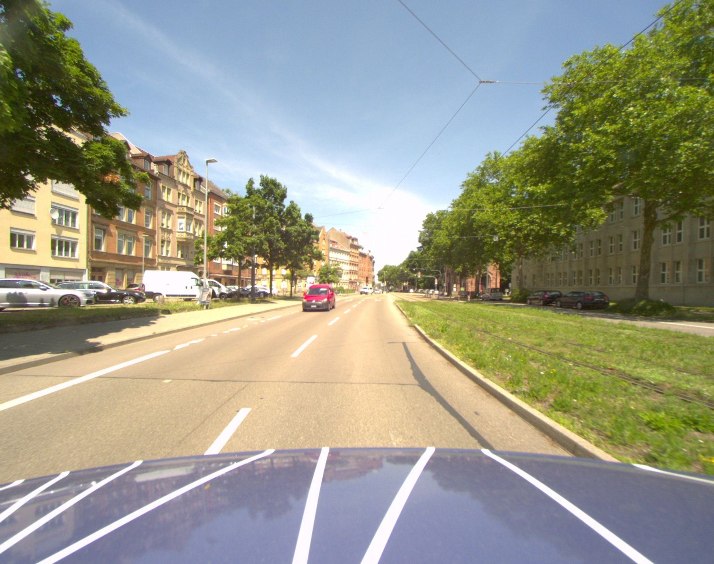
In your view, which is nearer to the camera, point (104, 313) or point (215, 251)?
point (104, 313)

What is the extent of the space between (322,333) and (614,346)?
803cm

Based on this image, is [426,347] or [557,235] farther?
[557,235]

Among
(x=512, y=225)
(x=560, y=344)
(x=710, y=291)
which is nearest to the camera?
(x=560, y=344)

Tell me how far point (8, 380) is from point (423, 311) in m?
16.1

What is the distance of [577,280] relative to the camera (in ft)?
146

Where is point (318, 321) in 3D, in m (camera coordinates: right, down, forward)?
(-1.96, 1.92, 14.74)

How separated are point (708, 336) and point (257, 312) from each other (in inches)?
744

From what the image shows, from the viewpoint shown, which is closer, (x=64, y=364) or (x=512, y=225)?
(x=64, y=364)

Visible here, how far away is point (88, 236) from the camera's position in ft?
89.0

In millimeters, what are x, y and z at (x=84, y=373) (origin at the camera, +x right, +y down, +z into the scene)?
(-5521, 1838, 5672)

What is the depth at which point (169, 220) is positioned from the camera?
38907 millimetres

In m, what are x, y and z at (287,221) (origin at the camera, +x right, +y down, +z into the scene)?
(-7.06, -5.92, 30.20)

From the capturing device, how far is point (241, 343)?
9024mm

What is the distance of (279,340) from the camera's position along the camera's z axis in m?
9.74

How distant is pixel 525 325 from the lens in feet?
39.1

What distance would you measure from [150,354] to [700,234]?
40.3 m

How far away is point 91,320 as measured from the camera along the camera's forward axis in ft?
33.5

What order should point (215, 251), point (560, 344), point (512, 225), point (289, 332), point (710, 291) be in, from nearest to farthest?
point (560, 344), point (289, 332), point (215, 251), point (710, 291), point (512, 225)

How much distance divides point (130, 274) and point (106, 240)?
188 inches

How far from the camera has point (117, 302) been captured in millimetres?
15990

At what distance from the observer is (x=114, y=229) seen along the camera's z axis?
30171 millimetres

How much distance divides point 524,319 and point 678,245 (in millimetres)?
26480
